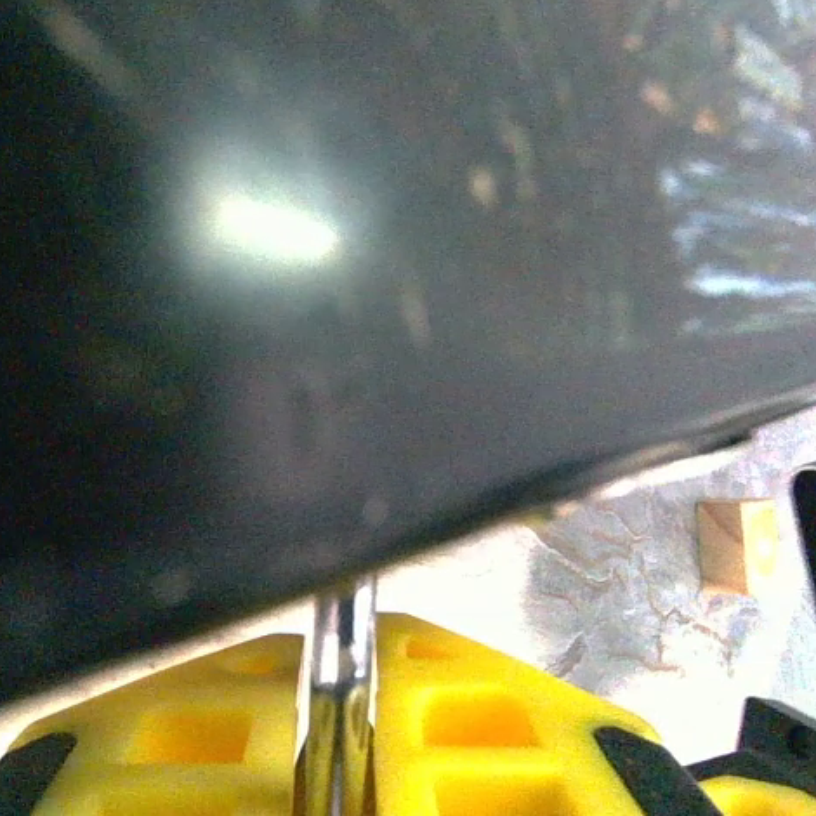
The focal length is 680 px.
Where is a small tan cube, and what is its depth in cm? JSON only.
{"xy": [737, 530], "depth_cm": 21.6}
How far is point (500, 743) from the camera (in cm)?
7.0
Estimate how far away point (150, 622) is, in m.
0.102
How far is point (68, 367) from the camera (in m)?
0.095
